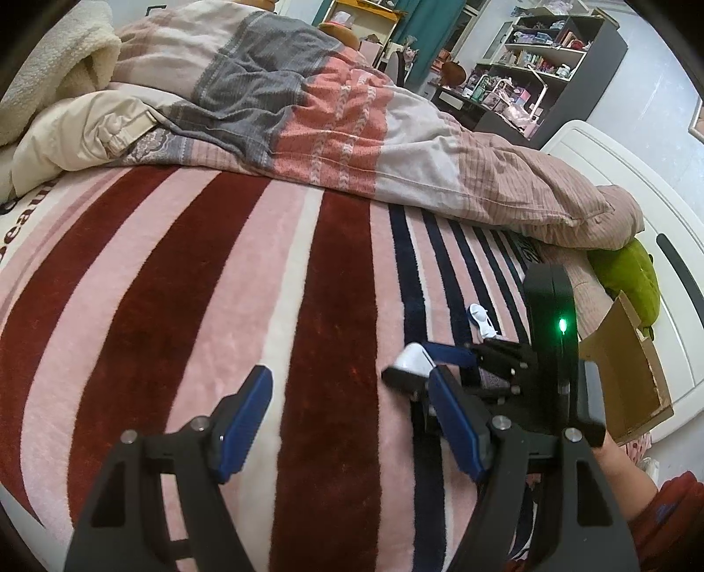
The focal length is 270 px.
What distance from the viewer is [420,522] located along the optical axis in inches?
5.84

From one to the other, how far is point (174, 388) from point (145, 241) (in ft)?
0.48

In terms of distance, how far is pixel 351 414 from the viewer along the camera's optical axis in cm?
18.9

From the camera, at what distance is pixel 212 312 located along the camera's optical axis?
193 mm

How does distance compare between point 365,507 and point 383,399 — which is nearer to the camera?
point 365,507

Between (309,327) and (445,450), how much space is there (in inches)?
6.32

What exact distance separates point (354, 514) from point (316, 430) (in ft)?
0.23

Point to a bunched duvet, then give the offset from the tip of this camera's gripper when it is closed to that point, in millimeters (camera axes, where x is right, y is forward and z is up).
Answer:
[330,123], offset (-29, 203, 288)

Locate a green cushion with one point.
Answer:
(629, 282)

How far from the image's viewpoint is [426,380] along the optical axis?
7.48 inches

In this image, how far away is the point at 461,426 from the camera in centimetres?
7.9

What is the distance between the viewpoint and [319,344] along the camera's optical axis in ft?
0.71

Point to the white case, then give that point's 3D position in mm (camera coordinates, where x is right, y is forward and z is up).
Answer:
(412, 359), at (51, 217, -51)

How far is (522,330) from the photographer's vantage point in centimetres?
36.0

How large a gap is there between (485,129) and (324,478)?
1.55 m

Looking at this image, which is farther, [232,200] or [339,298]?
[232,200]

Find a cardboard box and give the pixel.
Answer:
(634, 374)

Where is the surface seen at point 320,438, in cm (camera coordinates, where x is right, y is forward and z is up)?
(-2.1, 16.9, -9.8)

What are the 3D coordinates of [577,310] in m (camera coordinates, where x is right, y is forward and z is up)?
(0.535, 0.471, -0.030)

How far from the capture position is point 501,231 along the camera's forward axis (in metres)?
0.59

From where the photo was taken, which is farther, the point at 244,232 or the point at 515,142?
the point at 515,142
